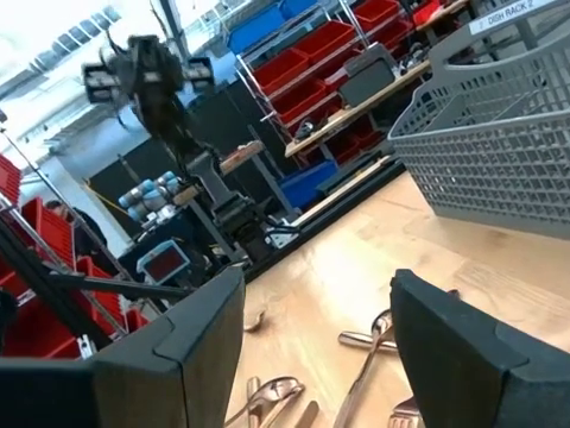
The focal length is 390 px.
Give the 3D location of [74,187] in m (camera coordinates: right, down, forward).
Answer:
(-2.484, -0.313, 4.486)

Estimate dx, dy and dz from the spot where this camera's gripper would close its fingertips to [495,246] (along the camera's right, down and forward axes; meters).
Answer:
(0.213, 0.015, 0.295)

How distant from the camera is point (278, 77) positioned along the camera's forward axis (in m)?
3.75

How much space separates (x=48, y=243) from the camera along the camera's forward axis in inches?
63.23

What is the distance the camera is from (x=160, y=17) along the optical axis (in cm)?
398.1

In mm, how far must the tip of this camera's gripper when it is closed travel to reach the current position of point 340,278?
460

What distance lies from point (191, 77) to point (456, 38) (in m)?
0.37

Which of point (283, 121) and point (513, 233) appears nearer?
point (513, 233)

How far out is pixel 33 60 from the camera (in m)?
3.96

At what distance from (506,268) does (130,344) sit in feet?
1.28

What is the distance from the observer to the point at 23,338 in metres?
1.65

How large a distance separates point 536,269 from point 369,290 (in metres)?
0.19

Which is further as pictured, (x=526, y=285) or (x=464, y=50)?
(x=464, y=50)

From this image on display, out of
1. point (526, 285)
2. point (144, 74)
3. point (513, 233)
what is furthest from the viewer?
point (144, 74)

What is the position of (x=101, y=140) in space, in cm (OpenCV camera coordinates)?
(-219.5, -87.2, 456.2)

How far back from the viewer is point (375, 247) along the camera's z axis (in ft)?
1.89

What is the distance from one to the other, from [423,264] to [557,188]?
0.561ft

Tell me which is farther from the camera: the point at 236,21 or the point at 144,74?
the point at 236,21

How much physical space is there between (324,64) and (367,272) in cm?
363.6

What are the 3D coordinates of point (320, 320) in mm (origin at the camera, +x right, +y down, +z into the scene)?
(45, 136, 490)

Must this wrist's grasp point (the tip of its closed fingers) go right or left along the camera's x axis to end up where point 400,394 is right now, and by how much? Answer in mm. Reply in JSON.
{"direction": "right", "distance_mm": 85}

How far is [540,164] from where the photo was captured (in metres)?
0.32

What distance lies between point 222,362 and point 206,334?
1.6 cm

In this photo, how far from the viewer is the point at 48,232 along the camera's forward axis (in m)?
1.67

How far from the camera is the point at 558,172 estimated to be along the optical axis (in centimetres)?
31.1

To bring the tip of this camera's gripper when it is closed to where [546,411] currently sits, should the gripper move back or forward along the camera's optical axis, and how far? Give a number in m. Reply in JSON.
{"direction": "back", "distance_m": 0.057}

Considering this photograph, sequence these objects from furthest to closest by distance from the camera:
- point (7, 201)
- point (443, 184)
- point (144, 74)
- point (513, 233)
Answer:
point (7, 201)
point (144, 74)
point (443, 184)
point (513, 233)
